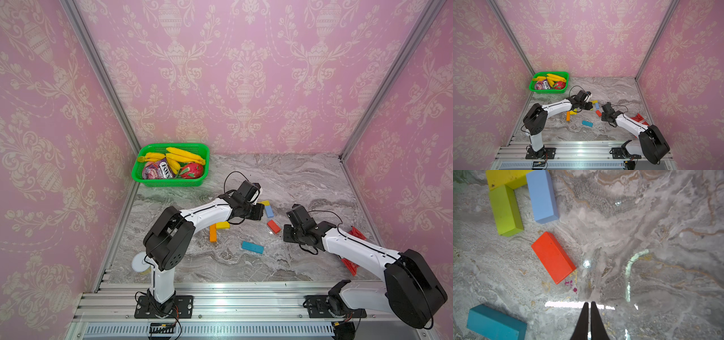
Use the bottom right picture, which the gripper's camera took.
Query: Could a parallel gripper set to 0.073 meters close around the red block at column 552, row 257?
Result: yes
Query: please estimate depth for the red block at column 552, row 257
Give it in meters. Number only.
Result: 0.123
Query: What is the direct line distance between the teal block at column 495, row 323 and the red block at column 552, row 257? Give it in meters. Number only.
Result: 0.129
